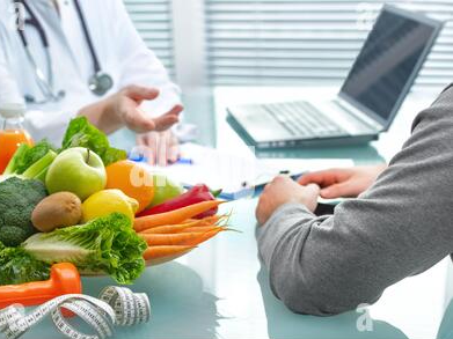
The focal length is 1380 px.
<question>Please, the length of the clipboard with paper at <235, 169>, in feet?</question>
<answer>1.1</answer>
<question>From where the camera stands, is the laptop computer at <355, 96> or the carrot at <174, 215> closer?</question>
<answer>carrot</answer>
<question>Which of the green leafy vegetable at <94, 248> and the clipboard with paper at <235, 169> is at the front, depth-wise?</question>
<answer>green leafy vegetable</answer>
